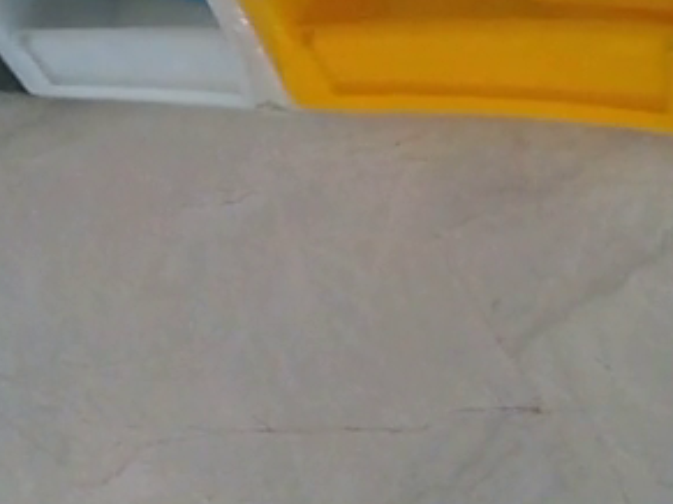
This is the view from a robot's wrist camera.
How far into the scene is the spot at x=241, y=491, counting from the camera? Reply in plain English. 12.5 in.
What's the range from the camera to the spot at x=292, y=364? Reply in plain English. Somewhere near 12.0 in.
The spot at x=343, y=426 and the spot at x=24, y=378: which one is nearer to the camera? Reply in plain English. The nearer one is the spot at x=343, y=426.
